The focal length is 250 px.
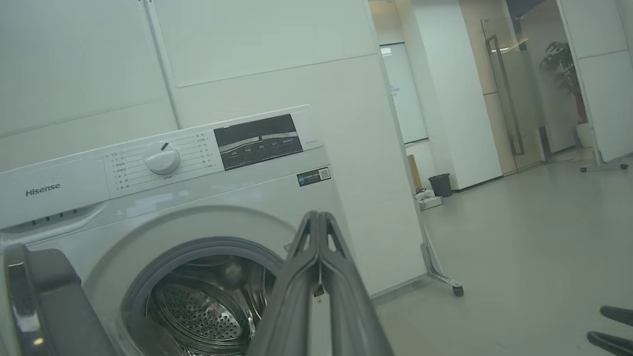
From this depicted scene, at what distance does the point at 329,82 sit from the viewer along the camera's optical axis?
3.916 feet

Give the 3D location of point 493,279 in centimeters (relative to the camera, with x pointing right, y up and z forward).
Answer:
(87.3, -50.2, 120.9)

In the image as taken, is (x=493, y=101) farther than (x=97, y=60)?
Yes

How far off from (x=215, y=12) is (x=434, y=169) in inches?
133.42

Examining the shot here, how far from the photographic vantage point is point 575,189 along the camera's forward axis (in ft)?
7.580

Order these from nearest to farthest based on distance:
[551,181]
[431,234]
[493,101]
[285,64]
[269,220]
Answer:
[269,220] < [285,64] < [431,234] < [551,181] < [493,101]

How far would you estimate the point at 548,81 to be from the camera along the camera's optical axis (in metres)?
3.284

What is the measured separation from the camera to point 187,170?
1.442 ft

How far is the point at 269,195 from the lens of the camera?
1.551 feet

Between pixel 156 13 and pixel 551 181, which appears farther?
pixel 551 181

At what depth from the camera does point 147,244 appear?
1.425ft

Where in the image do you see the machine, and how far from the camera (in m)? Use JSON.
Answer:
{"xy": [163, 199], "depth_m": 0.430}

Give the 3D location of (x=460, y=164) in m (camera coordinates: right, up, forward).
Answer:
(1.881, 0.176, 3.309)

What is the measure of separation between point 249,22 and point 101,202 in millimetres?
988

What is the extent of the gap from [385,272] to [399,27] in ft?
11.675

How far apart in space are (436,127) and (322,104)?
2788mm

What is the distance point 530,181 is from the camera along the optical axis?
3142 millimetres

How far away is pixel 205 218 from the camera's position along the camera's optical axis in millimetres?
456
